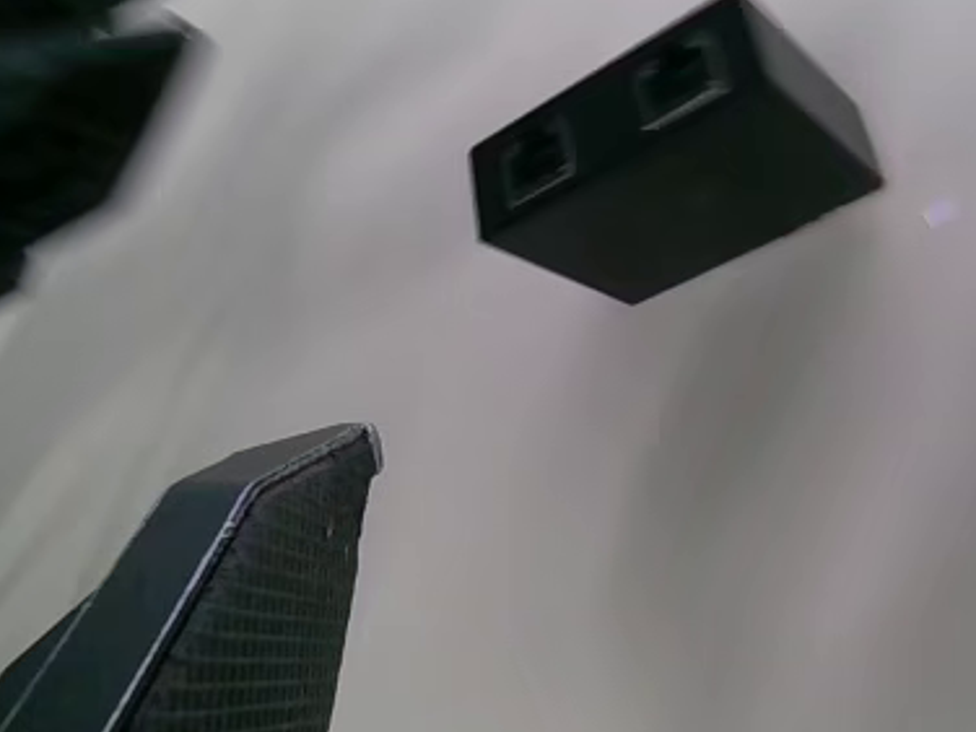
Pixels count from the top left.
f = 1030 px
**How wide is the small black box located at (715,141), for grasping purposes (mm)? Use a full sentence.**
The width across the small black box located at (715,141) works out to 60 millimetres.

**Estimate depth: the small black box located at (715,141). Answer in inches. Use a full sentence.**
The small black box located at (715,141) lies at roughly 6.1 inches from the camera.

